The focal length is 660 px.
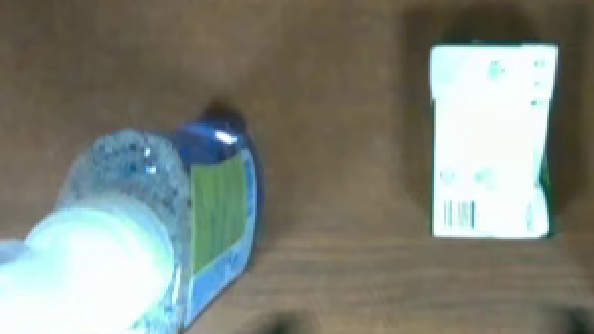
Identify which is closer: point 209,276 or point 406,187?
point 209,276

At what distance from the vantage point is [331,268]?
1.091 ft

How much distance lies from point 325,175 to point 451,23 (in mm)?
96

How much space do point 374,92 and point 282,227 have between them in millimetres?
80

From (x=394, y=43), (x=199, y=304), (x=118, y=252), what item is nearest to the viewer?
(x=118, y=252)

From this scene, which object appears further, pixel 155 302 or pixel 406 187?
pixel 406 187

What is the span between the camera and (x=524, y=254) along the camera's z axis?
31.1cm

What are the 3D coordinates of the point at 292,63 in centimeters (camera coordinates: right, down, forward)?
(-0.1, -5.0, 32.4)

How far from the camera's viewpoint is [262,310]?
0.343 m

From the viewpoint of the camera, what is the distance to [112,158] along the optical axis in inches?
9.54

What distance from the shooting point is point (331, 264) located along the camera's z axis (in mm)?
332

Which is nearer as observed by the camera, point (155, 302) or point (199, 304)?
point (155, 302)

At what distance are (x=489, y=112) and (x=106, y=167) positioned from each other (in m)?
0.152

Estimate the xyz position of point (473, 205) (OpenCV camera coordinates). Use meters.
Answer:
(0.078, 0.017, 0.285)

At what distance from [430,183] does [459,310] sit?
0.212ft

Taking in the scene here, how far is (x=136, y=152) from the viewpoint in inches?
9.51

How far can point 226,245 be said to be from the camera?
0.908ft

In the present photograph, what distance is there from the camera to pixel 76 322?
189mm

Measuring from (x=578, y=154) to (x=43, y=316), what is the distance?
232 millimetres

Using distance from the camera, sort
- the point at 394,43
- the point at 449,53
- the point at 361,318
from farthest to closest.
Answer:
the point at 361,318 > the point at 394,43 > the point at 449,53

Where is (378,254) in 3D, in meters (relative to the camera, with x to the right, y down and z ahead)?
(0.040, 0.043, 0.326)

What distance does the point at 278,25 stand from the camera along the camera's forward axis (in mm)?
323

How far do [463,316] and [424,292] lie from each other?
0.074 ft
